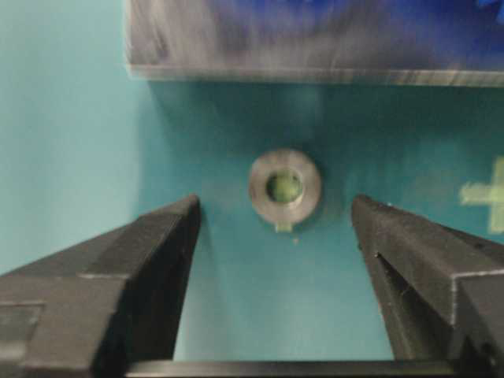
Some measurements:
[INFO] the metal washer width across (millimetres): 24
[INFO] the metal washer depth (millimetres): 167
